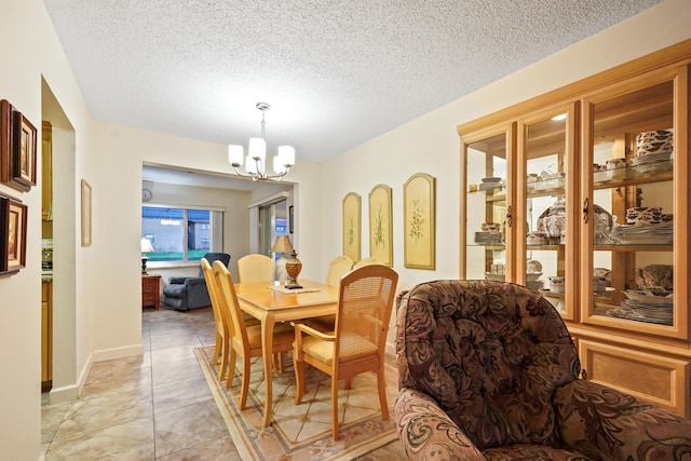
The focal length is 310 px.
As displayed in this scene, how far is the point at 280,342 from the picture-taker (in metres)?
2.35

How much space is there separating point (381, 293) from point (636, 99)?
1669 mm

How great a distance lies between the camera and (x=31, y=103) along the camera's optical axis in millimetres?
1452

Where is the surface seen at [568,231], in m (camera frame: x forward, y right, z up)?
(1.67, 1.21, -0.01)

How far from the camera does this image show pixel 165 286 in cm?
630

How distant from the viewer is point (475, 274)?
2207 mm

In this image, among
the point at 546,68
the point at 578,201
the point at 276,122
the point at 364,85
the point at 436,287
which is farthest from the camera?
the point at 276,122

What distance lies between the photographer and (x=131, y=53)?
80.4 inches

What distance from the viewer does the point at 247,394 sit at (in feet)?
7.77

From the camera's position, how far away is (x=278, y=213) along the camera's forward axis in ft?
21.1

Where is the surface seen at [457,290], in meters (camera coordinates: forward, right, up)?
(1.37, 0.50, -0.27)

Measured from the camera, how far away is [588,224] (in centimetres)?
161

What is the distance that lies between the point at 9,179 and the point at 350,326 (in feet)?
5.67

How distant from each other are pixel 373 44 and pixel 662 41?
150cm

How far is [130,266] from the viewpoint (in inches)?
131

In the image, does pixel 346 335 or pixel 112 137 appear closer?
pixel 346 335

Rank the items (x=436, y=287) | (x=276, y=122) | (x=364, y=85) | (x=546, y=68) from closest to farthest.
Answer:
(x=436, y=287) → (x=546, y=68) → (x=364, y=85) → (x=276, y=122)

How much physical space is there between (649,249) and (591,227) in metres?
0.24

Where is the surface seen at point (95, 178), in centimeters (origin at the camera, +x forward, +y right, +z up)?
(313, -254, 53)

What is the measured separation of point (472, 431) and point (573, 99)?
1.73 meters

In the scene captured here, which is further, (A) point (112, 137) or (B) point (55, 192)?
(A) point (112, 137)

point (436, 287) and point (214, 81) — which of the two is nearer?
point (436, 287)

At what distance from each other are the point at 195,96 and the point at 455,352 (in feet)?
8.99
